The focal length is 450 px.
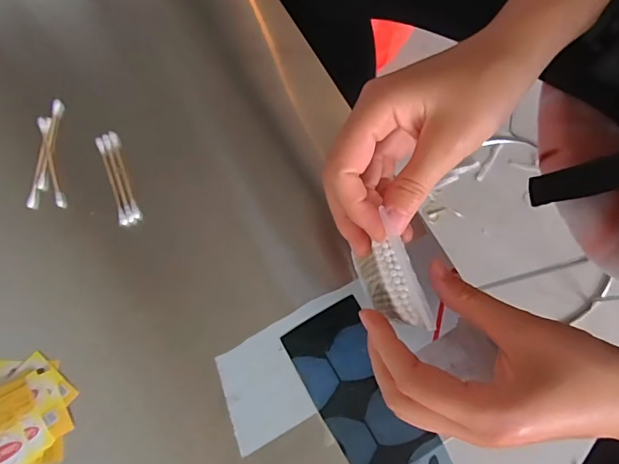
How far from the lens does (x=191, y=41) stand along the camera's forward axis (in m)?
0.567

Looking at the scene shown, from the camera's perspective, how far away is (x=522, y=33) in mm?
220

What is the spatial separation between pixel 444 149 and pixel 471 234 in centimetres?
62.3

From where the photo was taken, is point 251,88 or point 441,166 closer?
point 441,166

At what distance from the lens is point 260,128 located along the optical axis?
0.641 m

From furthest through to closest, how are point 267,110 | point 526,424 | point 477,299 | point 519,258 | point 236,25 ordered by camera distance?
point 519,258
point 267,110
point 236,25
point 477,299
point 526,424

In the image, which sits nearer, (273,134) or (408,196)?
(408,196)

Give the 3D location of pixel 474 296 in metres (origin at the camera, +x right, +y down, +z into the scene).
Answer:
(0.088, 0.035, 0.242)

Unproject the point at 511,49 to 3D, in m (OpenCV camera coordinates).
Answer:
(0.098, -0.088, 0.218)

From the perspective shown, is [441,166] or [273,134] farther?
[273,134]

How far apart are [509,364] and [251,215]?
46.8 cm

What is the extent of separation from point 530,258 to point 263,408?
0.636 meters

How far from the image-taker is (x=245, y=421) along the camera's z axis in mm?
305

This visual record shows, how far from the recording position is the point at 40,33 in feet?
1.689

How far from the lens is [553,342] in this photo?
0.222 m

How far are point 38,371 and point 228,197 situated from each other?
36.5 cm

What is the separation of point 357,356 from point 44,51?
0.505 metres

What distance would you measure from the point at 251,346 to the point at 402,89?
7.81 inches

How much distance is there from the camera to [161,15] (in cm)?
52.6

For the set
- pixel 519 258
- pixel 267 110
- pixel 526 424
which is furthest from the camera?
pixel 519 258

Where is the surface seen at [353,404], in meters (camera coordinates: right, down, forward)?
(0.030, 0.118, 0.309)

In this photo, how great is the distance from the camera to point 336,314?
1.050 feet

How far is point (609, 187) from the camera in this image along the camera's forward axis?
1.045 feet
